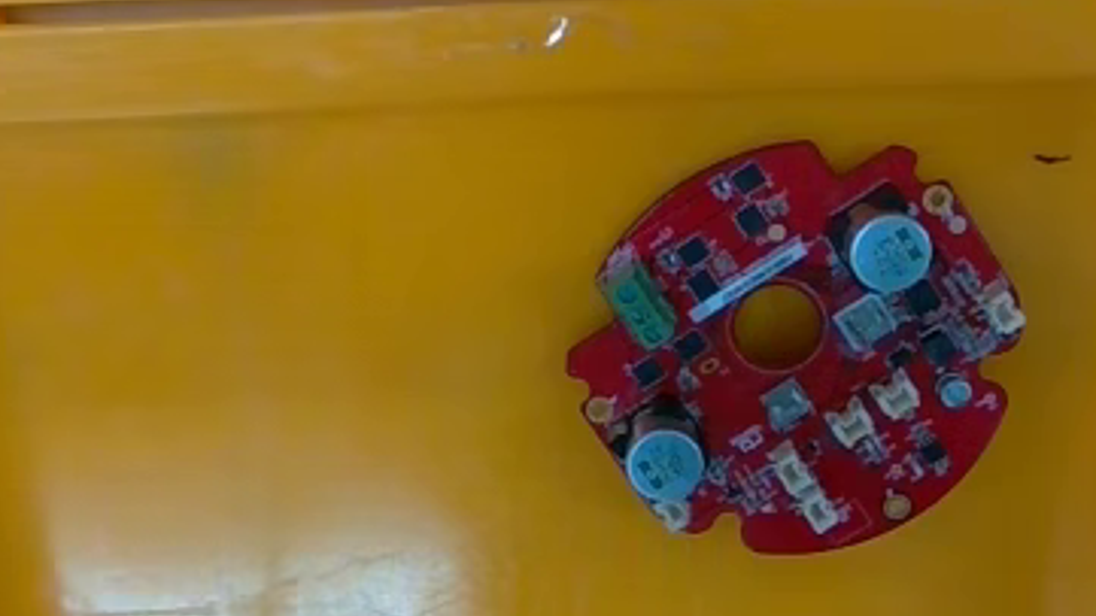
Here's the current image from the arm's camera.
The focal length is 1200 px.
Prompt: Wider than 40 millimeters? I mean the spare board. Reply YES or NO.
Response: YES

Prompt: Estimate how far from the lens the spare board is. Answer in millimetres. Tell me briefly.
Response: Around 260 millimeters.

